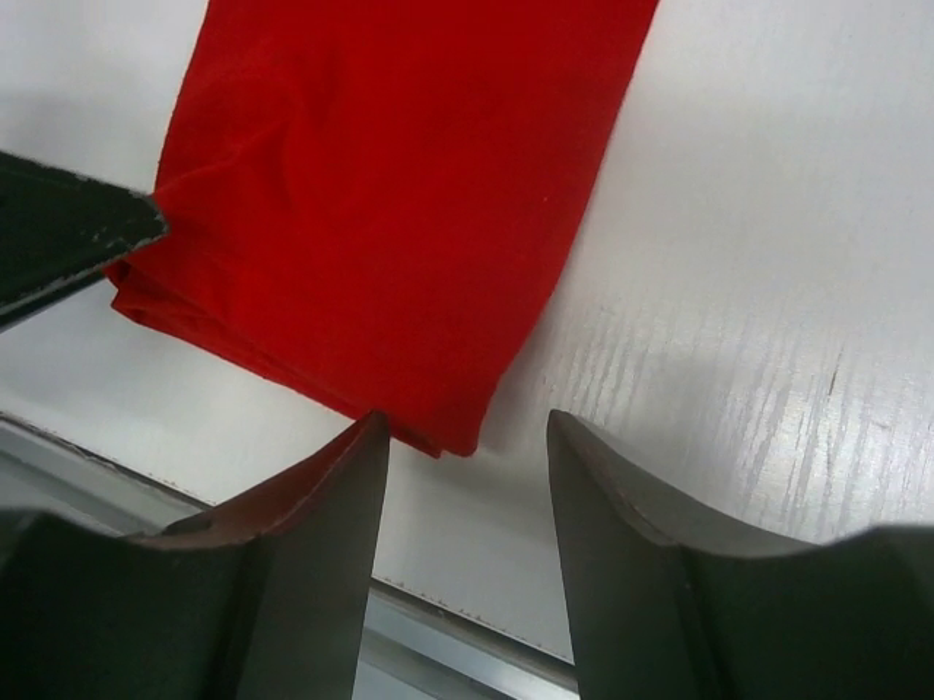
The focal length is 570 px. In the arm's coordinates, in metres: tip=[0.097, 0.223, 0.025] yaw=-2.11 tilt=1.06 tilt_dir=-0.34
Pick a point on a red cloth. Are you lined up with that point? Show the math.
Red cloth: pixel (377, 168)
Spot straight below the gripper: (471, 425)
Offset right in the image: about -0.035 m
Offset up in the image: about 0.083 m
Image right, in the arm's axes = (cos(yaw), sin(yaw)) = (cos(-2.11), sin(-2.11)) = (-0.513, -0.858)
Image up, in the arm's axes = (-sin(yaw), cos(yaw)) = (0.858, -0.513)
Move = offset right * image right + offset up * image up = -0.035 * (-0.513, -0.858) + 0.083 * (0.858, -0.513) = (0.089, -0.013) m
Target = tip + move = (0.097, 0.223) + (0.089, -0.013) = (0.186, 0.210) m
Length of the move = sqrt(0.089^2 + (-0.013)^2) = 0.090 m
Lined up (within 0.02 m)? 0.090 >= 0.02, so no
